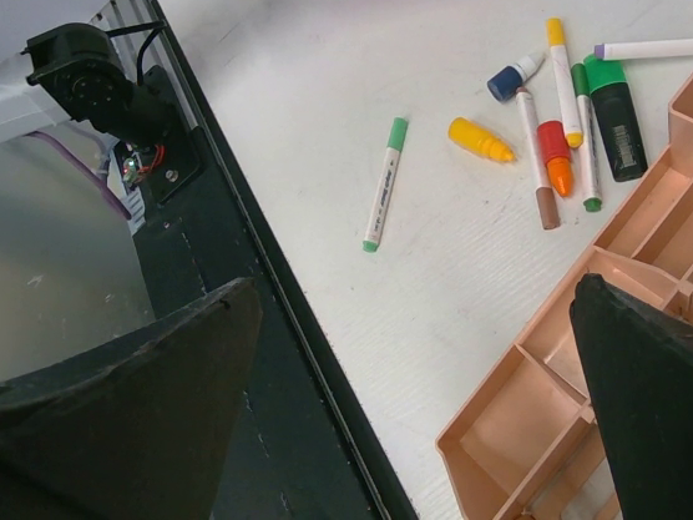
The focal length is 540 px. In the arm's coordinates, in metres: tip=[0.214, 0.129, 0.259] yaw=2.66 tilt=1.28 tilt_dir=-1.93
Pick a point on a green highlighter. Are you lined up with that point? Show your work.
Green highlighter: at (607, 84)
Going straight down, the gripper lands at: (556, 368)
Gap right in the picture ≈ 0.053 m
Gap up in the picture ≈ 0.200 m
Picture right, in the arm's axes = (cos(yaw), sin(yaw)) = (cos(2.66), sin(2.66)) = (-0.886, 0.463)
Picture up, in the arm's axes = (-sin(yaw), cos(yaw)) = (-0.463, -0.886)
Move = gap right × picture right + gap up × picture up = 0.053 × (-0.886, 0.463) + 0.200 × (-0.463, -0.886) = (-0.140, -0.153) m
Target = tip + move = (0.214, 0.129) + (-0.140, -0.153) = (0.074, -0.024) m
Distance to move = √((-0.140)² + (-0.153)²) = 0.207 m
Lined up (within 0.02 m)? 0.207 ≥ 0.02, so no
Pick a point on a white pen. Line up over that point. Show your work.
White pen: at (398, 132)
Going straight down, the gripper lands at: (556, 368)
Gap right in the picture ≈ -0.124 m
Gap up in the picture ≈ 0.211 m
Picture right, in the arm's axes = (cos(yaw), sin(yaw)) = (cos(2.66), sin(2.66)) = (-0.886, 0.463)
Picture up, in the arm's axes = (-sin(yaw), cos(yaw)) = (-0.463, -0.886)
Move = gap right × picture right + gap up × picture up = -0.124 × (-0.886, 0.463) + 0.211 × (-0.463, -0.886) = (0.012, -0.244) m
Target = tip + move = (0.214, 0.129) + (0.012, -0.244) = (0.226, -0.115) m
Distance to move = √(0.012² + (-0.244)²) = 0.244 m
Already lined up (within 0.02 m)? 0.244 ≥ 0.02, so no
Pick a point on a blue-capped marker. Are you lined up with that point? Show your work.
Blue-capped marker: at (516, 74)
Going straight down, the gripper lands at: (556, 368)
Gap right in the picture ≈ -0.013 m
Gap up in the picture ≈ 0.231 m
Picture right, in the arm's axes = (cos(yaw), sin(yaw)) = (cos(2.66), sin(2.66)) = (-0.886, 0.463)
Picture up, in the arm's axes = (-sin(yaw), cos(yaw)) = (-0.463, -0.886)
Move = gap right × picture right + gap up × picture up = -0.013 × (-0.886, 0.463) + 0.231 × (-0.463, -0.886) = (-0.095, -0.211) m
Target = tip + move = (0.214, 0.129) + (-0.095, -0.211) = (0.119, -0.082) m
Distance to move = √((-0.095)² + (-0.211)²) = 0.231 m
Lined up (within 0.02 m)? 0.231 ≥ 0.02, so no
